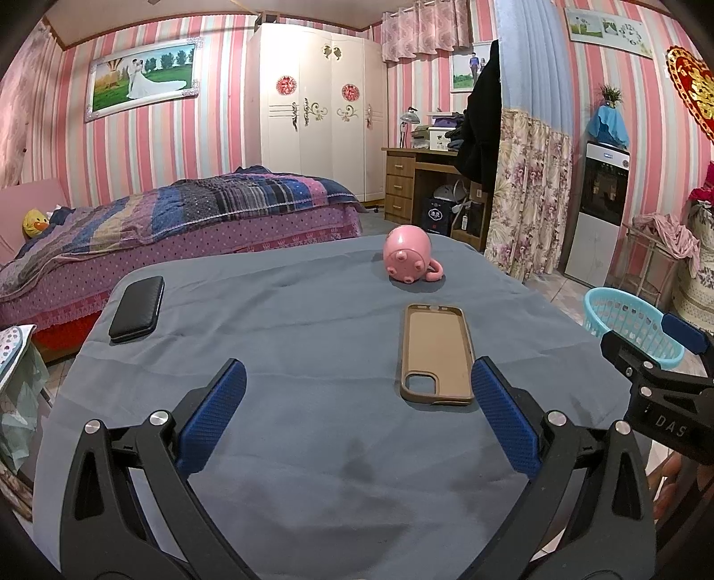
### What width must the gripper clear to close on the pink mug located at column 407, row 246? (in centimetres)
Approx. 7.7cm.

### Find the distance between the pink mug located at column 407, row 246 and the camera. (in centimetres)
Approx. 40.2cm.

